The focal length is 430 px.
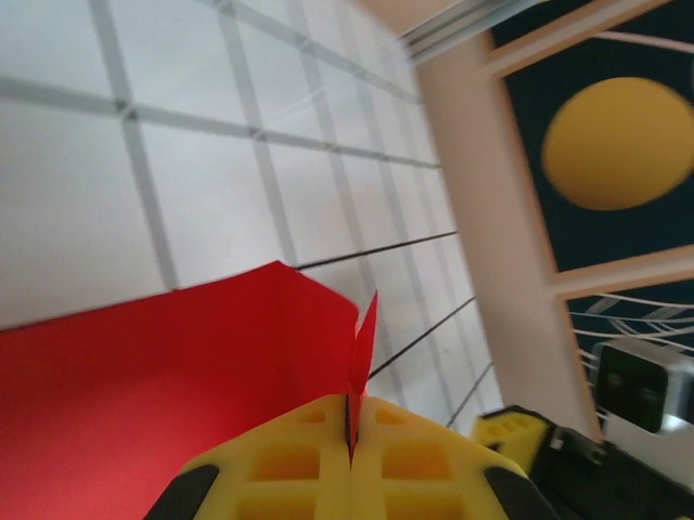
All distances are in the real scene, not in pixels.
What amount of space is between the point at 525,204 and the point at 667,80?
22.9 centimetres

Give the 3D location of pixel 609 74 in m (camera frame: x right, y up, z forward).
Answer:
(0.363, 0.258, 0.582)

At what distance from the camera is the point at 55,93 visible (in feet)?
0.63

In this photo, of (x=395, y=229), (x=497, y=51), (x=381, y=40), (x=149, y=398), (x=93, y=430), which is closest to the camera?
(x=93, y=430)

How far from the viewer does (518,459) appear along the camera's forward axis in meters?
0.25

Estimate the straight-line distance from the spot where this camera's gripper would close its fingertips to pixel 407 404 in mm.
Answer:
319

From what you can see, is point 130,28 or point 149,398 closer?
point 149,398

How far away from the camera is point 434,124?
697 mm

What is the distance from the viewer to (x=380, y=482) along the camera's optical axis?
0.06 meters

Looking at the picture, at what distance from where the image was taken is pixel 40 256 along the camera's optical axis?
0.17 metres

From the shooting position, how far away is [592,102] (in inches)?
23.44

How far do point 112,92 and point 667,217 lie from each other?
0.65 metres

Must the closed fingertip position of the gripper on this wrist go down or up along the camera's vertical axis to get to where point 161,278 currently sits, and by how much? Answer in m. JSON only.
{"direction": "up", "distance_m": 0.026}

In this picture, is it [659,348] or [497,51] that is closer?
[659,348]

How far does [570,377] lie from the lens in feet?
2.11

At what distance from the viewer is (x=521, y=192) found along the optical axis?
0.65 m

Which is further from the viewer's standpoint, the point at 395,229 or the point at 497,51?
the point at 497,51

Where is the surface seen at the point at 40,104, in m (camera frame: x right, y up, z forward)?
(-0.133, 0.069, 0.186)

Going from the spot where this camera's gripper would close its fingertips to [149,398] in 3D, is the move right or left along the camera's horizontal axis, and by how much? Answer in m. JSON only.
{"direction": "left", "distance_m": 0.092}

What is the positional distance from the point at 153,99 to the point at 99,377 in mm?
150

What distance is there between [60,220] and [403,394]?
307mm

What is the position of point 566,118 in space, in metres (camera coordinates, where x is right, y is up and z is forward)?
(0.319, 0.207, 0.612)

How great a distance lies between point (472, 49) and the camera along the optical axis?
661mm

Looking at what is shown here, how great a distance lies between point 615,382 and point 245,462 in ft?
0.83

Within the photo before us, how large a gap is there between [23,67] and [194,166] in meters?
0.09

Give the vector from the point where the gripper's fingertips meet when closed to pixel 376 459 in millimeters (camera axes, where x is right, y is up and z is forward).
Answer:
(4, 3, -27)

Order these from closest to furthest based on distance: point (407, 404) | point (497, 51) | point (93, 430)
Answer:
1. point (93, 430)
2. point (407, 404)
3. point (497, 51)
